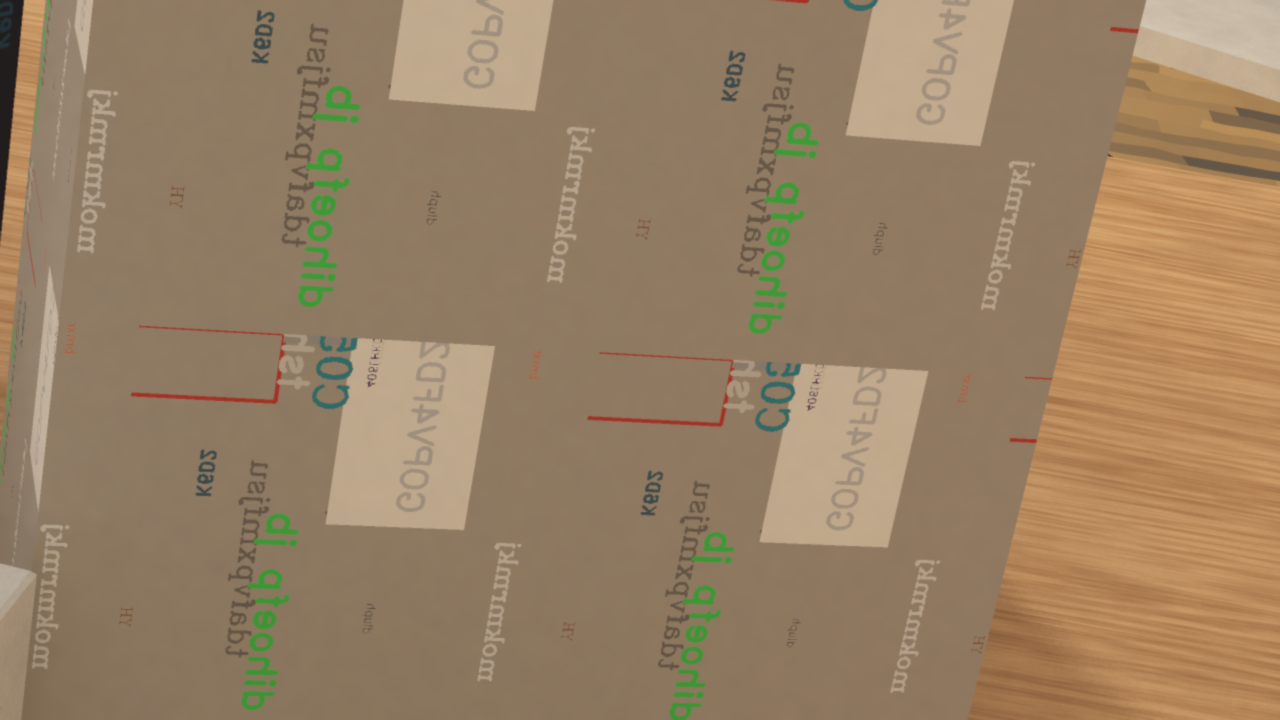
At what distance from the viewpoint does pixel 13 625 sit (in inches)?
18.02

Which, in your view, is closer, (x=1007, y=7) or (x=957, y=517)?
(x=1007, y=7)

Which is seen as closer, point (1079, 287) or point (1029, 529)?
point (1029, 529)

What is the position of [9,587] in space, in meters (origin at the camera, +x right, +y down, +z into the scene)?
(-0.089, 0.032, 0.458)

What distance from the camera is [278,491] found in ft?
1.55

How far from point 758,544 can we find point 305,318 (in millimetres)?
82

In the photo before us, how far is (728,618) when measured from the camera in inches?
19.75

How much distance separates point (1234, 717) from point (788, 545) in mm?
177

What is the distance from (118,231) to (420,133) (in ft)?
0.14

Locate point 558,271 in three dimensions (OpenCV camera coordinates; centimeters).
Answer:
(-1.2, -1.3, 46.8)

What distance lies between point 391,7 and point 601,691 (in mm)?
119

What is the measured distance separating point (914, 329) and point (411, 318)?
0.08 meters

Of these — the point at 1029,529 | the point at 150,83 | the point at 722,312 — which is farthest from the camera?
the point at 1029,529

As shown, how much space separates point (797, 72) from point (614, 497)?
0.234 ft

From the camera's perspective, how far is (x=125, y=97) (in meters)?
0.44

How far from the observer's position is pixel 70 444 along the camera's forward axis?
18.22 inches

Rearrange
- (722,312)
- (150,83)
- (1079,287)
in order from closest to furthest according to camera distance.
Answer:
(150,83) < (722,312) < (1079,287)

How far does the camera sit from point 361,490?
477 mm

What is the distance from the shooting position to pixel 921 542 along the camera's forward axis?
0.50 meters

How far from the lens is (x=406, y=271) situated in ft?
1.52

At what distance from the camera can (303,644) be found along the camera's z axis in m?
0.49

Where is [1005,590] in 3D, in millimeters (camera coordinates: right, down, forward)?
(76, 48, 674)
